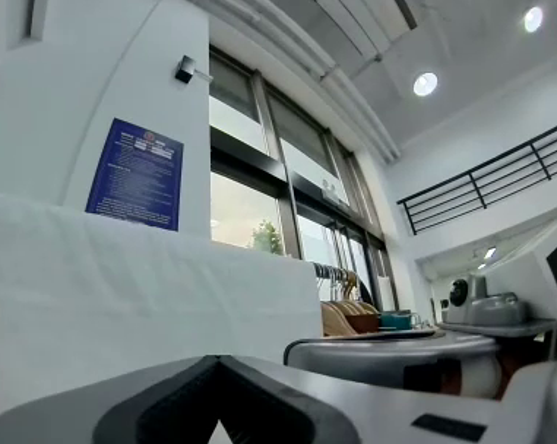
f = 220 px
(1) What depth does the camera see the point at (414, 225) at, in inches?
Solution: 191.9 in
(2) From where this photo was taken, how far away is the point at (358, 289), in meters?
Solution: 0.506 m
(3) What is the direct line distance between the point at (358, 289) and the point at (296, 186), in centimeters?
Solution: 157.5 cm
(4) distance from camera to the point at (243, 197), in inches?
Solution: 64.0 in
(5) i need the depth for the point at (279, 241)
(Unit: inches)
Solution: 68.8 in
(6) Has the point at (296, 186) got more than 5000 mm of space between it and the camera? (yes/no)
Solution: No
